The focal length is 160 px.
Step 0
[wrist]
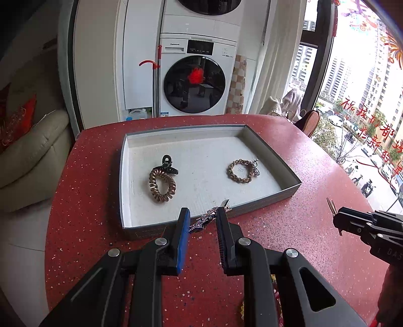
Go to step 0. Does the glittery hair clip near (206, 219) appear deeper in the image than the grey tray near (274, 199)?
no
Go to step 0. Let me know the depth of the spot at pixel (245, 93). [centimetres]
135.2
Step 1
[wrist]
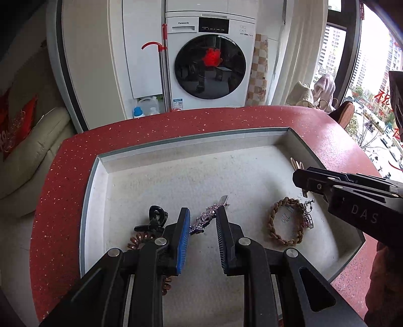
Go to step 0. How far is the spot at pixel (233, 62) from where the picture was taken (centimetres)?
101.3
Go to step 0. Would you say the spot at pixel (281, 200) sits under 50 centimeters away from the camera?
yes
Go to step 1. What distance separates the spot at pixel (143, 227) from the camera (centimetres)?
13.0
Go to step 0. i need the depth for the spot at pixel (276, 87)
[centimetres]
98.3
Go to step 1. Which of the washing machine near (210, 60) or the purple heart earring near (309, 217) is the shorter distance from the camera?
purple heart earring
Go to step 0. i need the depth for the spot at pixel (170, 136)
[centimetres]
32.5
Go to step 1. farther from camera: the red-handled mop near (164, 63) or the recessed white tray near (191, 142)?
red-handled mop
